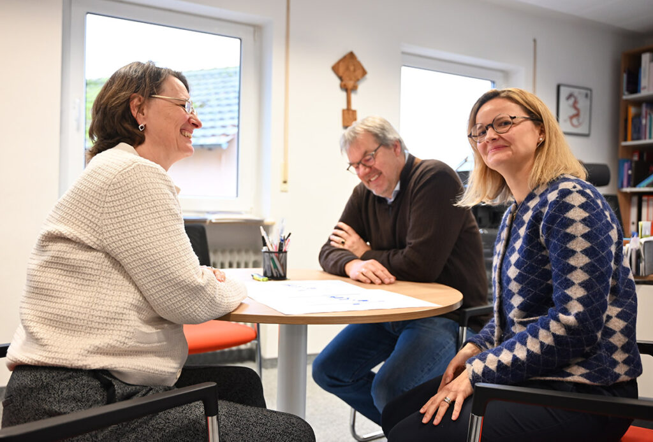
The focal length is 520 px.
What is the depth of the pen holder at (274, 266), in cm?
175.9
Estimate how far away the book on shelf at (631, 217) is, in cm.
469.9
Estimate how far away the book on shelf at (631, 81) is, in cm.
463.3
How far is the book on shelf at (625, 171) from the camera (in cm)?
465.2
